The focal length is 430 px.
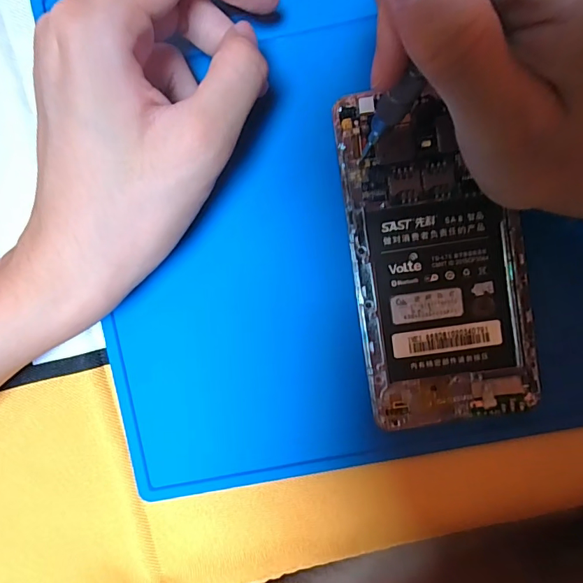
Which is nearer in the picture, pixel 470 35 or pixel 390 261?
pixel 470 35

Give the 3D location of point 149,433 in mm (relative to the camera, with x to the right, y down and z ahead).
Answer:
(-64, 65, 192)

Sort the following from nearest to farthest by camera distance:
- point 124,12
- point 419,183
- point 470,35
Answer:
point 470,35, point 124,12, point 419,183

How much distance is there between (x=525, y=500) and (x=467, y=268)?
0.114 m

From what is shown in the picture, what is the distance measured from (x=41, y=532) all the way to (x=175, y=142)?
0.190m

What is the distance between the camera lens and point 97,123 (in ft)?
0.428

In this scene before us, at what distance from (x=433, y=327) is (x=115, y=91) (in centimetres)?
14.7

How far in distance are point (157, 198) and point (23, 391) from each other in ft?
0.399

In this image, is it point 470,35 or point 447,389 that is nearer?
point 470,35

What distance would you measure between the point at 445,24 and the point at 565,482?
0.653 feet

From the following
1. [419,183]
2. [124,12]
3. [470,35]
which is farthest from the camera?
[419,183]

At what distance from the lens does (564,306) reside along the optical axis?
0.194m

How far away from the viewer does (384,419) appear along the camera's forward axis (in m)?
0.187

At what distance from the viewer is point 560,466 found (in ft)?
0.648

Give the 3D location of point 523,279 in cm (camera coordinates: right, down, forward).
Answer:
(9.6, -0.5, 18.2)

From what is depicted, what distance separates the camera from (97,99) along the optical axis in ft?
0.421

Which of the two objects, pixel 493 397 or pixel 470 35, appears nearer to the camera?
pixel 470 35

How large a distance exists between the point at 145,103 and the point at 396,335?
12.9cm

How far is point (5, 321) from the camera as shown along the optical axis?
0.141 m

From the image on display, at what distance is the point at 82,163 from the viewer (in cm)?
13.5

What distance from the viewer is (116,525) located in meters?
0.196

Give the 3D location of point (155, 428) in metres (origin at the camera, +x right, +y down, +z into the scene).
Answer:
(-0.062, 0.063, 0.193)

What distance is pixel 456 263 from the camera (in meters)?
0.185
